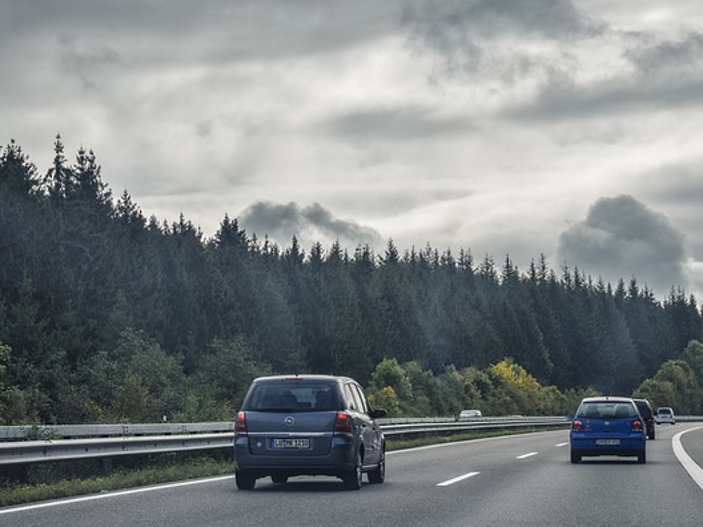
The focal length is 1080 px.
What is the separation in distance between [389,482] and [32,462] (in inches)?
216

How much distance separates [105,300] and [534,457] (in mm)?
57312

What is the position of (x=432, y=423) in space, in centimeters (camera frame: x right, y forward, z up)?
(290, 3875, -578)

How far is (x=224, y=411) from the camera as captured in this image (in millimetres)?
32065

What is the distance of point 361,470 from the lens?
50.2ft

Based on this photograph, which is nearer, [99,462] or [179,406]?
[99,462]

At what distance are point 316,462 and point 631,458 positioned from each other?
1358cm

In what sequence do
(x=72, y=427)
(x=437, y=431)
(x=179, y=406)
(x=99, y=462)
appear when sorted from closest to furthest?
1. (x=72, y=427)
2. (x=99, y=462)
3. (x=437, y=431)
4. (x=179, y=406)

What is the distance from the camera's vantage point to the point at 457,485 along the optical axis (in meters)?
15.9

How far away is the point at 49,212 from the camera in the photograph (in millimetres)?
78655

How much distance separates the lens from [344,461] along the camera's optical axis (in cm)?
1470

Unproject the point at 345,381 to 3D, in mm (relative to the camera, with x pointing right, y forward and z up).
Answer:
(-87, 15824, -1730)

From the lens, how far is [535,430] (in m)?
61.2

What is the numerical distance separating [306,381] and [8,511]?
190 inches

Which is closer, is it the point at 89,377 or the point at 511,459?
the point at 511,459

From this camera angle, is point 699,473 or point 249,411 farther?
point 699,473

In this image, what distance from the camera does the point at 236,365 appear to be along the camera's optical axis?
7440cm

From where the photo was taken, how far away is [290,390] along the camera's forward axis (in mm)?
15160

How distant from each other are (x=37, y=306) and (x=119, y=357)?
9.38 m

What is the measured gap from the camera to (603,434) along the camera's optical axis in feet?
74.3

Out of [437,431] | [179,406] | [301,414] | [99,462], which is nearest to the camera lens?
[301,414]

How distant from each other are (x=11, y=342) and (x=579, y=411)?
4641 centimetres

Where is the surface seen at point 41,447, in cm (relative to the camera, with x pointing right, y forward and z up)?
(-408, 1430, -243)
